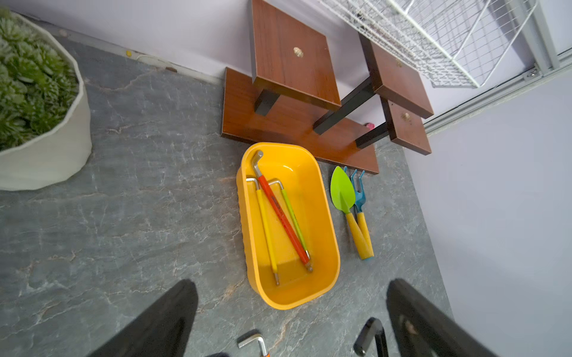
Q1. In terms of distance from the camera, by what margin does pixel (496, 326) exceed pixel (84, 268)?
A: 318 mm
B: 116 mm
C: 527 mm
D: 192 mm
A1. A

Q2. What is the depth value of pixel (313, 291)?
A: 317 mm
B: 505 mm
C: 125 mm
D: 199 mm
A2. A

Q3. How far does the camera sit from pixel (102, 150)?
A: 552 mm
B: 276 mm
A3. B

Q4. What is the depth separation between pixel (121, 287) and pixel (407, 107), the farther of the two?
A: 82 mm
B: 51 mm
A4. A

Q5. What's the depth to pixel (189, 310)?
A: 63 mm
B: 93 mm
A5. B

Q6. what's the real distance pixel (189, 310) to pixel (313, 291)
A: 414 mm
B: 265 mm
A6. B

